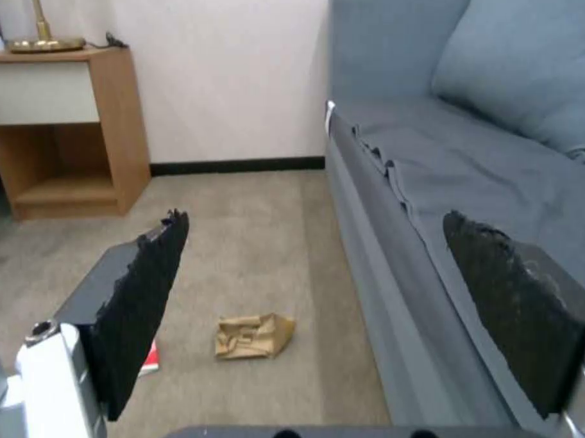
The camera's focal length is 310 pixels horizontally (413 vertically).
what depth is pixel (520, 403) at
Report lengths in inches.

9.8 inches from the camera.

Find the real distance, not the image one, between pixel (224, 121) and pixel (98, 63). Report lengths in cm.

Roughly 51.2 centimetres in a straight line.

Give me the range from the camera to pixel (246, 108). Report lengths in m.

Roughly 1.409 metres from the viewpoint.

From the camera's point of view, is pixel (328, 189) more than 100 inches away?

No

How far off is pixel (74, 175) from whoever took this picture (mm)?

Approximately 1319 millimetres.

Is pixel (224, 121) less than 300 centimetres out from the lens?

Yes

